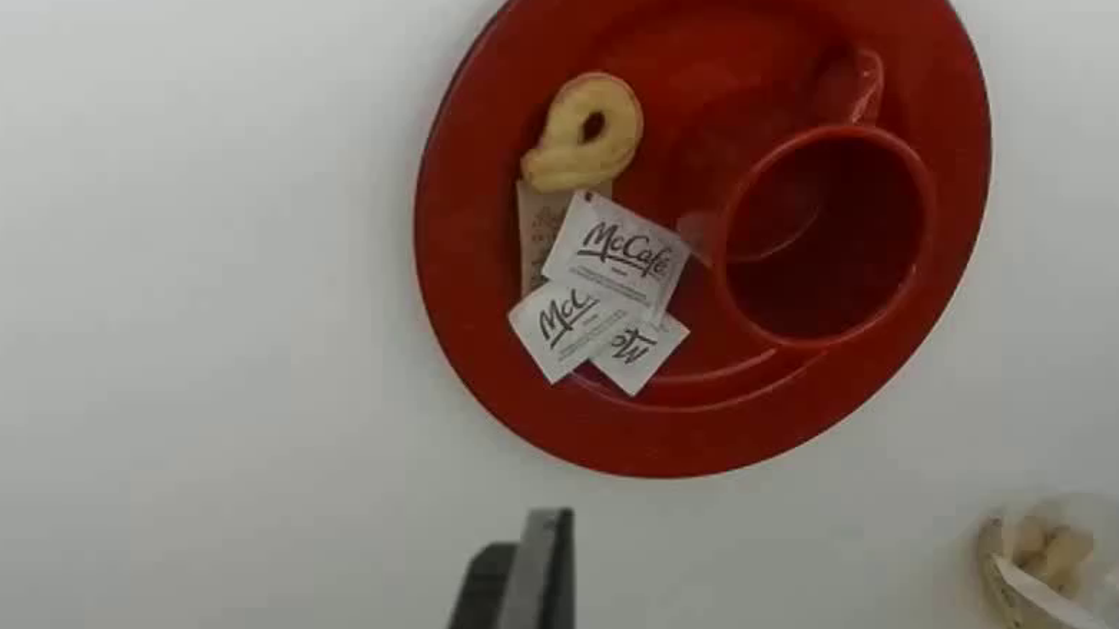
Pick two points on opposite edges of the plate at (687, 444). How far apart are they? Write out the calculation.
Actual span ≈ 26.3 cm
Edges: (416, 199), (985, 199)
Apparent span = 985 - 416 = 569 px
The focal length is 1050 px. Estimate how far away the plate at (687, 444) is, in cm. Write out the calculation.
Depth = focal length * actual span / apparent span = 1050 * 26.3 / 569 = 48.5 cm
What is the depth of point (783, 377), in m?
0.526
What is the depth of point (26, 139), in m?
0.388
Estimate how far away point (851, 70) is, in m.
0.423
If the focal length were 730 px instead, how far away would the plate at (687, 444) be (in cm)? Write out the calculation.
Depth = focal length * actual span / apparent span = 730 * 26.3 / 569 = 33.7 cm
